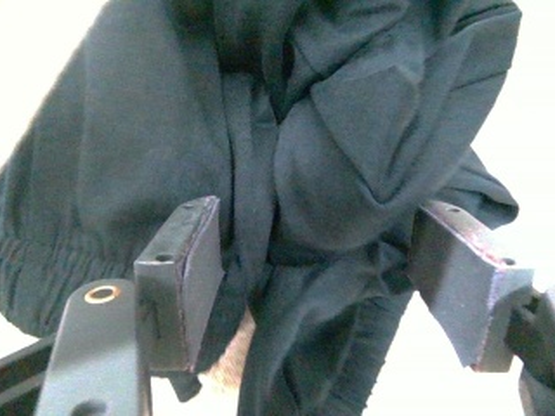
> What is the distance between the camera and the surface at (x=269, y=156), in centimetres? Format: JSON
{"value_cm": 9.4}
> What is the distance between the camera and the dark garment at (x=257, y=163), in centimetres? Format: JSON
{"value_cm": 9.5}
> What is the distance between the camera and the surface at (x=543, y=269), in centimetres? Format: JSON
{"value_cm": 15.5}
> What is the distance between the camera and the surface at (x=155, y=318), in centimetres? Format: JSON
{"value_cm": 7.0}
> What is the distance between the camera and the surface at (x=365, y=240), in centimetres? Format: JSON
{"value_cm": 9.0}
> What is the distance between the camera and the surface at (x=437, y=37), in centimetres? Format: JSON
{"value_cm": 8.2}
